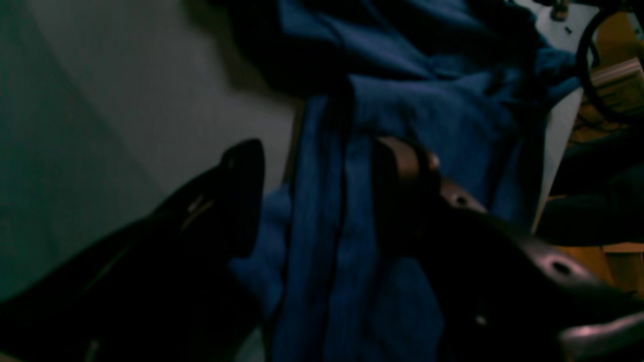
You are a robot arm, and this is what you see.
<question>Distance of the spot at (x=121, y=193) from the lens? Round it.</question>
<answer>0.12 m</answer>
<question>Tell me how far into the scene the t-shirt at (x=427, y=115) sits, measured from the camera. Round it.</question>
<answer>0.20 m</answer>
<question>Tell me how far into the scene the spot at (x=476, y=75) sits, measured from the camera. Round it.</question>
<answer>0.26 m</answer>
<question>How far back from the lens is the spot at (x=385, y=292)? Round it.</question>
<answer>0.17 m</answer>
